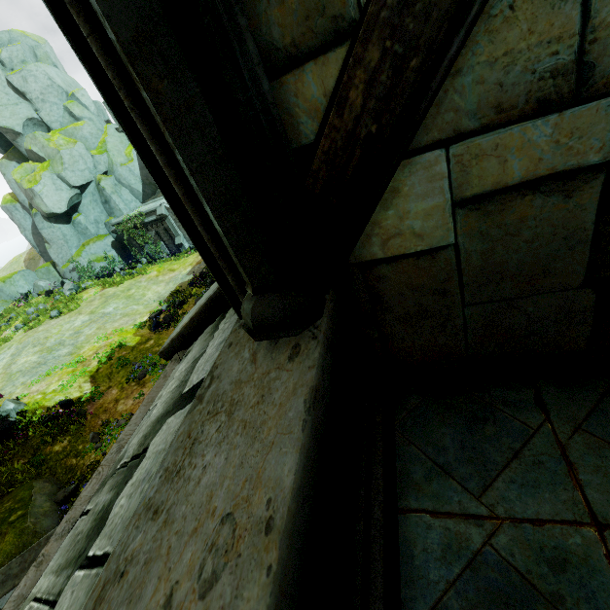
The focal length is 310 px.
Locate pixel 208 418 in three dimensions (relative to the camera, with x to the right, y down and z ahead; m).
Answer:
(-0.41, 0.49, 1.32)

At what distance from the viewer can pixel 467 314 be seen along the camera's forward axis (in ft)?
5.51

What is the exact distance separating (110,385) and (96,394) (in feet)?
1.85

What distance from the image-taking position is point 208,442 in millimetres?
1208

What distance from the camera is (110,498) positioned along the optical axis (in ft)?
6.06

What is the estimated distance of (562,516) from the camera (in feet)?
4.12

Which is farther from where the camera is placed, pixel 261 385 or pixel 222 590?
pixel 261 385

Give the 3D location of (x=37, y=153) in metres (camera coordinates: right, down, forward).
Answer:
(-20.44, -11.58, 23.70)

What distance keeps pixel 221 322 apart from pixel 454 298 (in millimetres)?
1836

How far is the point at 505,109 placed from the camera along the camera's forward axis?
1.11 meters

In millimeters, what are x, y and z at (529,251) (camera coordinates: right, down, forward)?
(1010, -240, 1406)

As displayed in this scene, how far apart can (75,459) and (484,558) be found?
1300 cm

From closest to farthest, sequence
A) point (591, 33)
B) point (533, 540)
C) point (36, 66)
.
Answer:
point (591, 33) < point (533, 540) < point (36, 66)

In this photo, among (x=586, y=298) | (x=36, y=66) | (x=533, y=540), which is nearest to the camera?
(x=533, y=540)

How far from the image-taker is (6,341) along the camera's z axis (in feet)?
60.2

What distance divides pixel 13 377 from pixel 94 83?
18.7 meters

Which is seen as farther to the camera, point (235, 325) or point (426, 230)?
point (235, 325)

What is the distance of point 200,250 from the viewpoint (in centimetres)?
164

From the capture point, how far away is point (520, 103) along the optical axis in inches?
43.0

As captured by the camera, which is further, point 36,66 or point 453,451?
point 36,66

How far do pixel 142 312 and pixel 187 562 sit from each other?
19.3 meters

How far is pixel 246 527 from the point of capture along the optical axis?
33.6 inches

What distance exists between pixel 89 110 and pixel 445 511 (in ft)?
116
